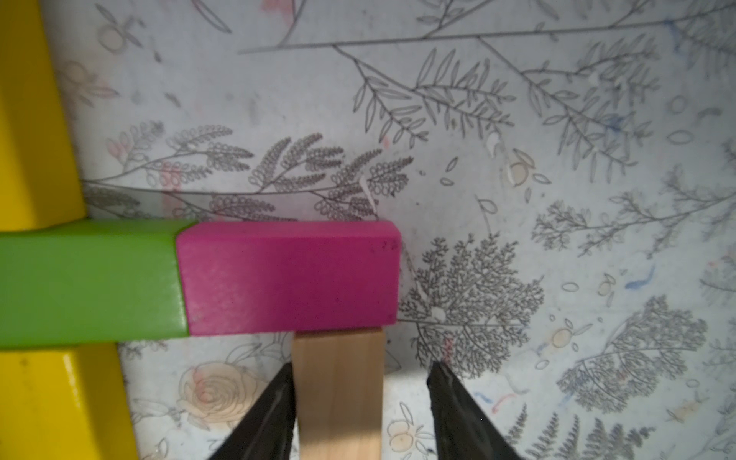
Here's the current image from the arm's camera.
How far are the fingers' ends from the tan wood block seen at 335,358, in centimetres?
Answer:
The fingertips are 2.1 cm from the tan wood block seen at 335,358.
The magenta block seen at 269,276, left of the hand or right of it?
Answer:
Left, I think.
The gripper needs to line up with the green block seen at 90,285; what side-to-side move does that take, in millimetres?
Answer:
Looks like 71 mm left.
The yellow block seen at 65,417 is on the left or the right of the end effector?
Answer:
Easy: left.
